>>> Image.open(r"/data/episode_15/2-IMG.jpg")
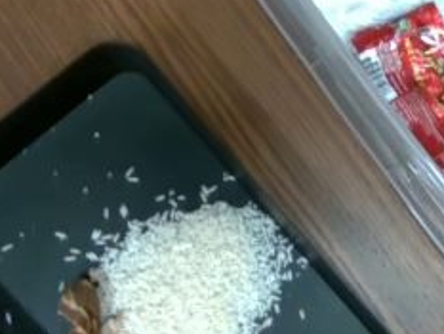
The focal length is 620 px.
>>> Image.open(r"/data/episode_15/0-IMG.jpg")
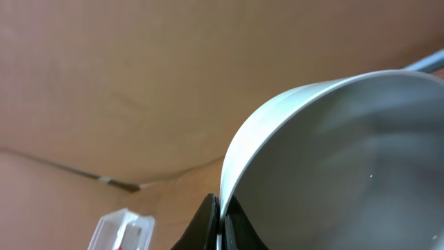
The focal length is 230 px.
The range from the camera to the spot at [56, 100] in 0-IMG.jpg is 50 cm.
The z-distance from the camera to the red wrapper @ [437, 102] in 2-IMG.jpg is 36 cm.
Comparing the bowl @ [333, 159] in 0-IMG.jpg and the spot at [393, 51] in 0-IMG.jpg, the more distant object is the spot at [393, 51] in 0-IMG.jpg.
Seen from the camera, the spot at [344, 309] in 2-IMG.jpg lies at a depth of 40 cm.
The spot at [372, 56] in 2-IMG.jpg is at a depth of 37 cm.
